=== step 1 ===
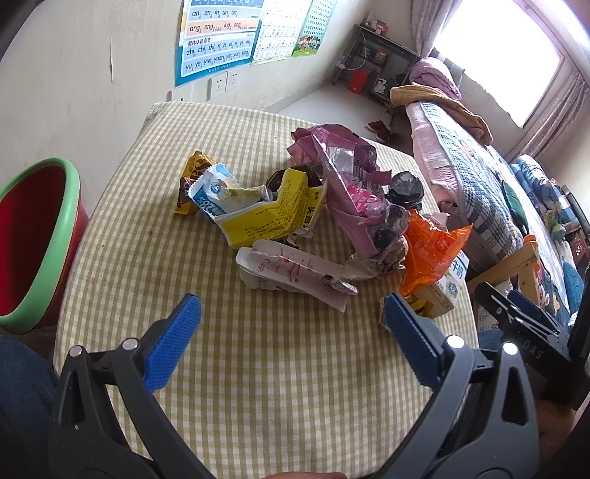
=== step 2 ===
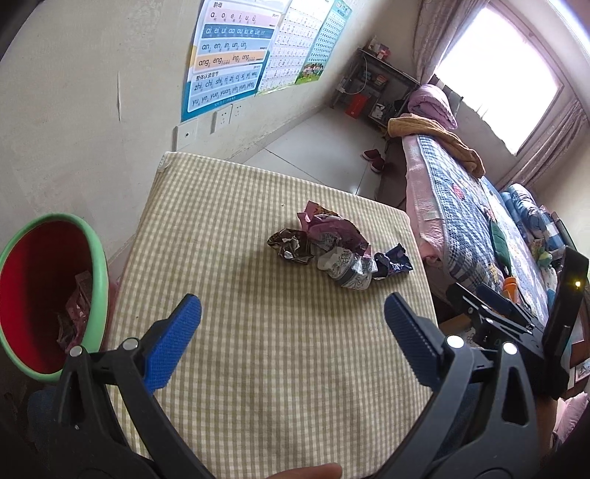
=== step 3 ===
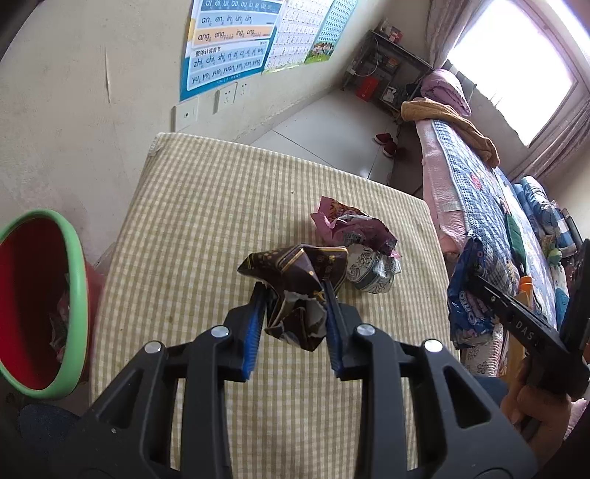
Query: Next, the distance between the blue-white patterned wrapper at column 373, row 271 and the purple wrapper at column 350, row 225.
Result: Around 6.2 centimeters.
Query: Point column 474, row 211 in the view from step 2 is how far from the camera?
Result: Around 72.1 centimeters.
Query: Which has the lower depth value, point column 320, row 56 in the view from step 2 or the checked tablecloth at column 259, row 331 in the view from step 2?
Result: The checked tablecloth at column 259, row 331 in the view from step 2.
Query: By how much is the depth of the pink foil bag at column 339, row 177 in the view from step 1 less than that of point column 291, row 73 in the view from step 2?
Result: 71.5 centimeters.
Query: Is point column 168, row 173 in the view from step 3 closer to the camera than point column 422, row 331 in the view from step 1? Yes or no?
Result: No.
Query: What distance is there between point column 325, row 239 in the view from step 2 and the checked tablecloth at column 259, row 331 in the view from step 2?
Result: Around 17.3 centimeters.
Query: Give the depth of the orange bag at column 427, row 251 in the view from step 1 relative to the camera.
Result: Around 22.5 centimeters.
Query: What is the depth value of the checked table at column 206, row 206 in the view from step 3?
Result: Around 27.5 centimeters.
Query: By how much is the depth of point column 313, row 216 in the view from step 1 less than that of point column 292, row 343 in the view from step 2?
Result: 5.9 centimeters.
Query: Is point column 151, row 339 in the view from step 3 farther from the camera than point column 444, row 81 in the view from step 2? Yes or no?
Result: No.
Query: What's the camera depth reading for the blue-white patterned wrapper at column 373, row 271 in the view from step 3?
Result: Around 26.1 centimeters.
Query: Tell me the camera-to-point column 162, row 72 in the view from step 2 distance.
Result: Around 34.5 centimeters.
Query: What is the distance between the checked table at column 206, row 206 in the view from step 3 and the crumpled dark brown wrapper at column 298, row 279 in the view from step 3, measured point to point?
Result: Around 21.2 centimeters.
